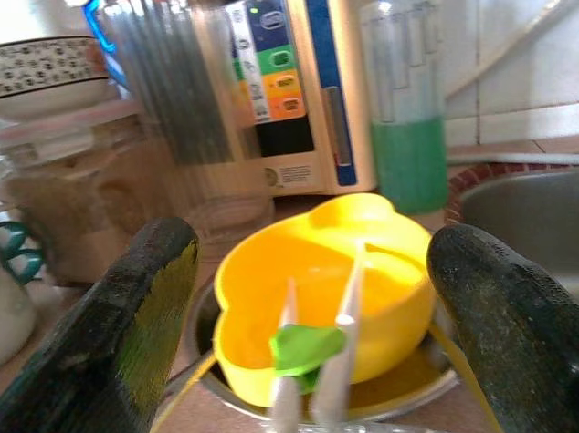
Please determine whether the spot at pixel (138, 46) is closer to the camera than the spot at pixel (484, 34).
Yes.
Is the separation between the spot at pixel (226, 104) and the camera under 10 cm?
No.
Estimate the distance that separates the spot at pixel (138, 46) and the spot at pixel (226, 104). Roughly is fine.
The spot at pixel (138, 46) and the spot at pixel (226, 104) are 8 cm apart.
